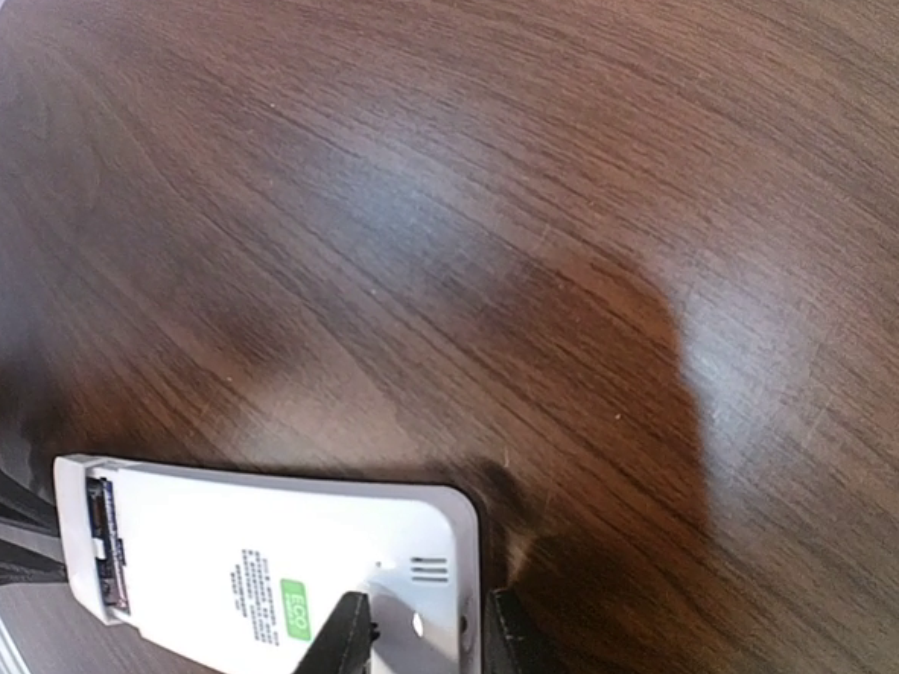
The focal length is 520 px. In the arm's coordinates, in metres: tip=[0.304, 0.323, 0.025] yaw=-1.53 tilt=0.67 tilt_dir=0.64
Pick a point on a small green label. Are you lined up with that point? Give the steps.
Small green label: at (295, 597)
Where the gripper would land if lowered straight down: (428, 615)
Gap right in the picture: about -0.029 m
Gap up in the picture: about 0.000 m
Picture right, in the arm's axes = (cos(yaw), sin(yaw)) = (cos(-1.53), sin(-1.53)) = (0.041, -0.999)
Picture up, in the arm's axes = (-sin(yaw), cos(yaw)) = (0.999, 0.041)
Move = gap right * picture right + gap up * picture up = -0.029 * (0.041, -0.999) + 0.000 * (0.999, 0.041) = (-0.001, 0.029) m
New position = tip + move = (0.304, 0.323) + (-0.001, 0.029) = (0.303, 0.352) m
Distance to move = sqrt((-0.001)^2 + 0.029^2) = 0.029 m
Lined up (within 0.02 m)? 0.029 >= 0.02, so no
